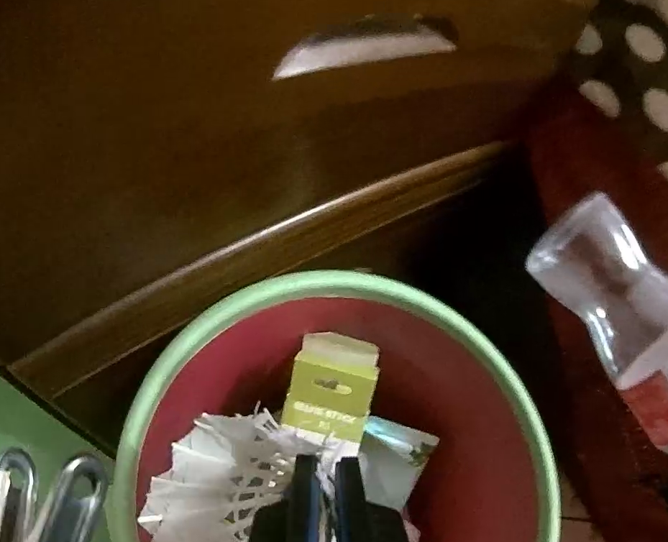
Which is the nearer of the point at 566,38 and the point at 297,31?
the point at 297,31

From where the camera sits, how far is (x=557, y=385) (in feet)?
1.335

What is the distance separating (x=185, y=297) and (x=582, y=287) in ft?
0.605

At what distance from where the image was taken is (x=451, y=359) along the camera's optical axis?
26.7 centimetres

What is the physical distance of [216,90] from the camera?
0.450 feet

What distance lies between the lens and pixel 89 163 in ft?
0.406

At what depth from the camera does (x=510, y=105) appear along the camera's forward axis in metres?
0.275

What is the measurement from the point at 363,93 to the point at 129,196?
106 mm

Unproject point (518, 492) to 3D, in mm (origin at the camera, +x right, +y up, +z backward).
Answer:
(115, -130, -227)

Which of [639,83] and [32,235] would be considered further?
[639,83]

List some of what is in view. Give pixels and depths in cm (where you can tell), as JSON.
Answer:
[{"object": "bottle", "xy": [648, 331], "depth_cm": 7.6}, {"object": "white feathered shuttlecock", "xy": [224, 489]}, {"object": "yellow-green carton", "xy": [336, 389], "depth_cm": 25.4}]

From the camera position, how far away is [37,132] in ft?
0.335

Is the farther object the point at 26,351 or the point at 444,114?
the point at 444,114

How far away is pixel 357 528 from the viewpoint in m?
0.078

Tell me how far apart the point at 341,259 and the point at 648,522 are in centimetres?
44.0

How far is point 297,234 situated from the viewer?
243 millimetres

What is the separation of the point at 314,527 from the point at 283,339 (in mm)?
195

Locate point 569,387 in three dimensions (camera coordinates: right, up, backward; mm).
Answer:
(240, -108, -388)
